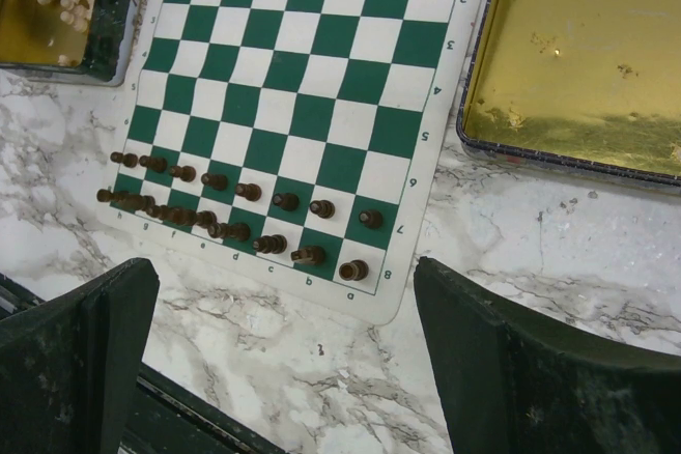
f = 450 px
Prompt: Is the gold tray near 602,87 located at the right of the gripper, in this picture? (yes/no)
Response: yes

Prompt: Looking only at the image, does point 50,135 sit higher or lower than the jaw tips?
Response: Point 50,135 is higher in the image.

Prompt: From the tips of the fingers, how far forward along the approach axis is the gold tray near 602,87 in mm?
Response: 176 mm forward.

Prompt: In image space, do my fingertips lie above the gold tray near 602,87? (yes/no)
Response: No.

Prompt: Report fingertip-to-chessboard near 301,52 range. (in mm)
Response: Estimated at 296 mm.

